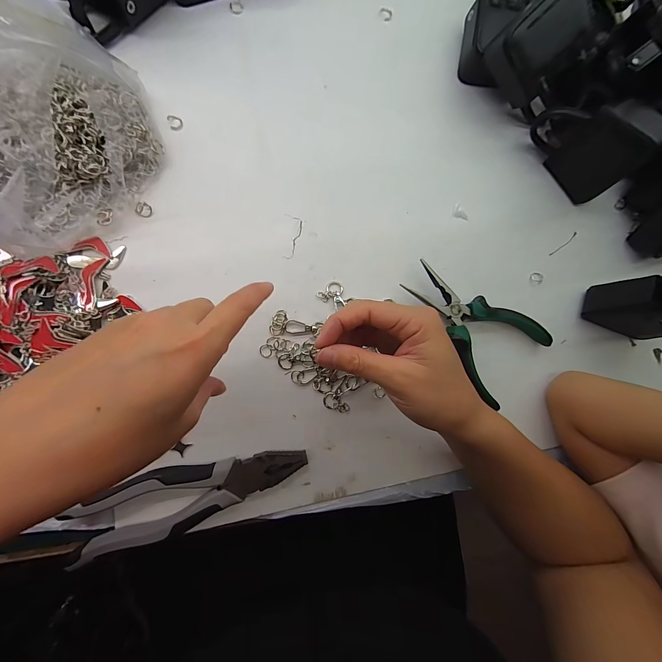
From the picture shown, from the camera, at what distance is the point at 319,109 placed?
0.965 feet

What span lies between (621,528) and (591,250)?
0.264 meters

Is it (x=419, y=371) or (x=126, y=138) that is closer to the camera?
(x=419, y=371)

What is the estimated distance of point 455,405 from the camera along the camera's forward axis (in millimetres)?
185

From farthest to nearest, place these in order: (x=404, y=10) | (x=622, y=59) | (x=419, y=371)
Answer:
(x=404, y=10) > (x=622, y=59) > (x=419, y=371)

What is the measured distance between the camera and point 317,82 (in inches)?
11.60

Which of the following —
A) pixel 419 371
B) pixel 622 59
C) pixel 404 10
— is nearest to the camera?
pixel 419 371

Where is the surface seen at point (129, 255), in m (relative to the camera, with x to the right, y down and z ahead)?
(-0.183, -0.069, 0.263)

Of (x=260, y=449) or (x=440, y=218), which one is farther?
(x=440, y=218)

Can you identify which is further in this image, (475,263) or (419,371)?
(475,263)

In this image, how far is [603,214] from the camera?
0.313 meters

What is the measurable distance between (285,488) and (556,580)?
0.767 ft

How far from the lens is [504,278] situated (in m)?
0.309

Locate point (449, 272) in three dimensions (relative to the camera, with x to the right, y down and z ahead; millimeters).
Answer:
(122, -61, 299)

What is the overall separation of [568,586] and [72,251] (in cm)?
49.1

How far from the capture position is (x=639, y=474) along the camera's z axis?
234 millimetres

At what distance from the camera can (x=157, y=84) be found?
270 millimetres

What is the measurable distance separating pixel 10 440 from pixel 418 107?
0.401 metres

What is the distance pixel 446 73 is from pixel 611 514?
453 mm

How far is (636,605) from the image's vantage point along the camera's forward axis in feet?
0.665

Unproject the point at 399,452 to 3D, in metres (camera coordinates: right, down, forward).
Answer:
(0.066, 0.117, 0.279)

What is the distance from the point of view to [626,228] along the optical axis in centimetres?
31.5

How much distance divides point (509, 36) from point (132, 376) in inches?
15.04
